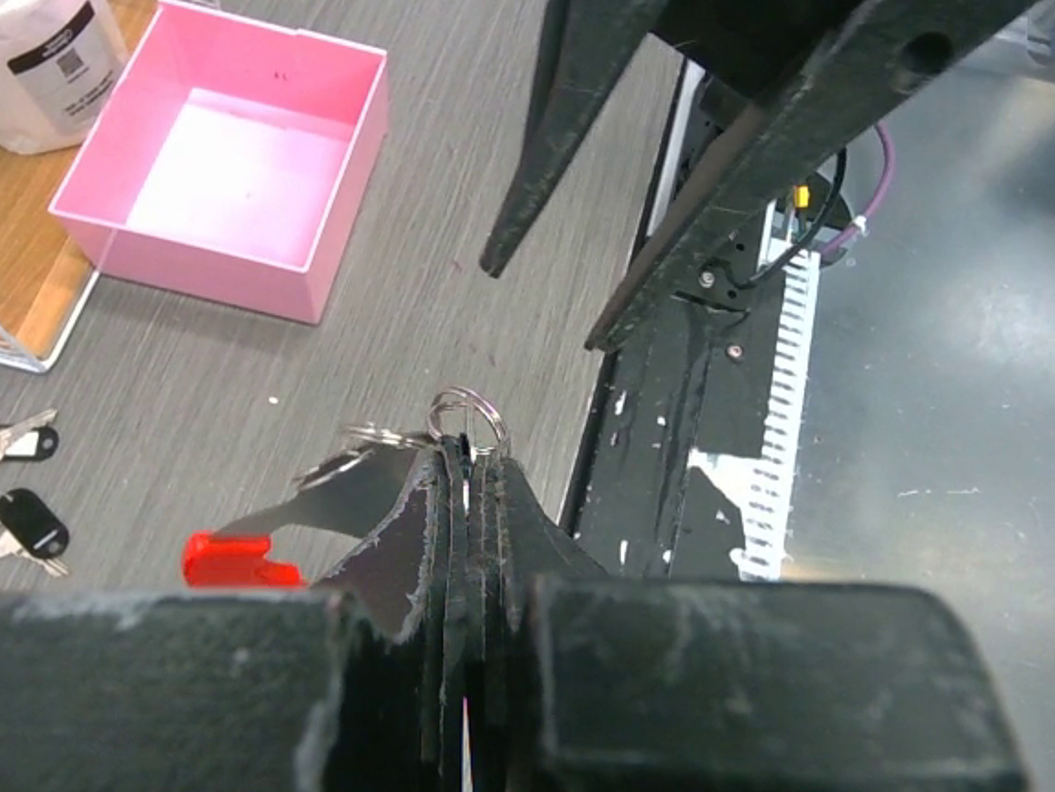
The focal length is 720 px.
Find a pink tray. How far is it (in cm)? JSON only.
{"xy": [211, 275], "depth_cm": 42.5}
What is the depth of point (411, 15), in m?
0.569
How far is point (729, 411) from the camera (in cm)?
47.1
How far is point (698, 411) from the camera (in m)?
0.471
